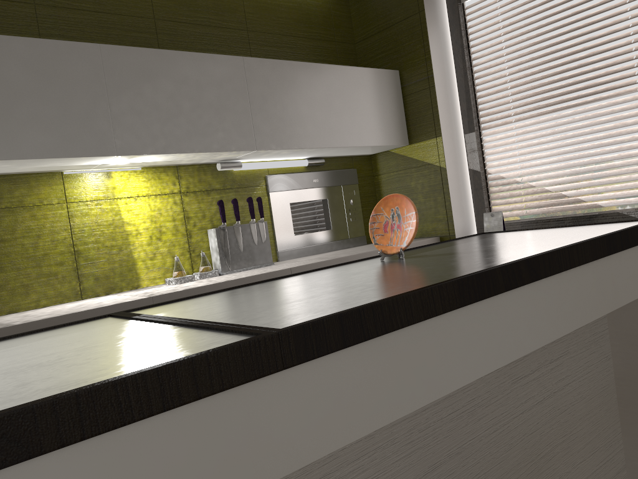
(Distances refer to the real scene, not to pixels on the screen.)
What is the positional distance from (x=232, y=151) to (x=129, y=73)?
0.53 meters

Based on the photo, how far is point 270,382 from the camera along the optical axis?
748 mm

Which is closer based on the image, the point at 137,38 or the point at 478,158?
the point at 137,38

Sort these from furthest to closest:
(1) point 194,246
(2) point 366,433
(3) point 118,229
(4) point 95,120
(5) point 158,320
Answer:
(1) point 194,246
(3) point 118,229
(4) point 95,120
(5) point 158,320
(2) point 366,433

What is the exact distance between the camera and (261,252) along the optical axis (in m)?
2.73

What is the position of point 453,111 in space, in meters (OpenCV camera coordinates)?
(0.76, -0.72, 3.12)

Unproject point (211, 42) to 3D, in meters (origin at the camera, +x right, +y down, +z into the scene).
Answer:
(-0.54, -1.00, 2.80)

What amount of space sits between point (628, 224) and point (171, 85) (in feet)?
5.80

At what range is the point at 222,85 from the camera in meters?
2.44

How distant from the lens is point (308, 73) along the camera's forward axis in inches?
108

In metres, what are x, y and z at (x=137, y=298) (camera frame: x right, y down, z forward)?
(-0.68, 0.22, 2.05)

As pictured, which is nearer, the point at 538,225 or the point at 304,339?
the point at 304,339

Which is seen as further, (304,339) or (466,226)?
(466,226)

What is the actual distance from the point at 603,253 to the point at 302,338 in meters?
0.96

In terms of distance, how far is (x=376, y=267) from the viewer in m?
1.48

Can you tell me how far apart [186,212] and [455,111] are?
160 centimetres

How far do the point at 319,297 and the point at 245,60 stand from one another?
1761mm

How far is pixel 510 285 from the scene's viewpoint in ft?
3.67

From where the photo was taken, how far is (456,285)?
39.7 inches

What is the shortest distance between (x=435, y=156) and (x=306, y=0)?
1.18m

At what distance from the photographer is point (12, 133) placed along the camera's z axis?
1.90m

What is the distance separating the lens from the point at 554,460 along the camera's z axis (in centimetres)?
158

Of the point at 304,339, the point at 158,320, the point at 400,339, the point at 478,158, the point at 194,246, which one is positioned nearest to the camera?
the point at 304,339
